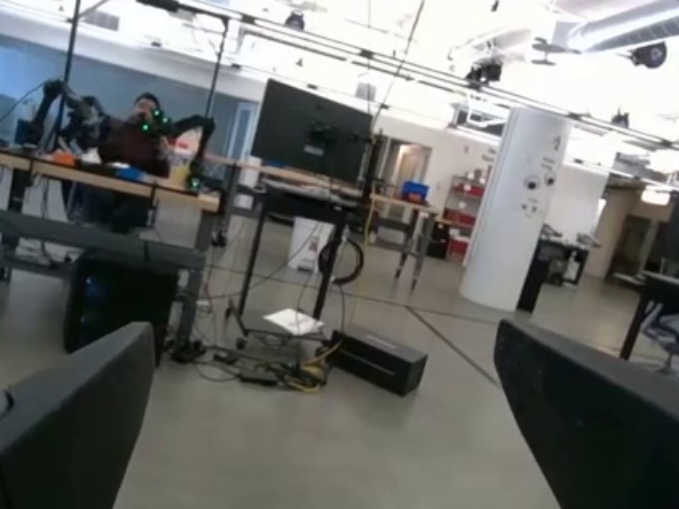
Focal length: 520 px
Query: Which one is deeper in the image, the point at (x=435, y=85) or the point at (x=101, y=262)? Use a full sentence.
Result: Of the point at (x=101, y=262) and the point at (x=435, y=85), the one sitting further away is the point at (x=435, y=85).
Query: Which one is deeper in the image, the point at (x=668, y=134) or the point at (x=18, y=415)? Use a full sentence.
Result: Of the point at (x=18, y=415) and the point at (x=668, y=134), the one sitting further away is the point at (x=668, y=134).
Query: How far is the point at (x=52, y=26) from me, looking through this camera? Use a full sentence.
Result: The camera is separated from the point at (x=52, y=26) by 4.4 metres.
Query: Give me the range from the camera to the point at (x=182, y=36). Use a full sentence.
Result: The camera is separated from the point at (x=182, y=36) by 4.5 metres.
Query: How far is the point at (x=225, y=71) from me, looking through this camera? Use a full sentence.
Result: The camera is separated from the point at (x=225, y=71) by 4.7 metres.
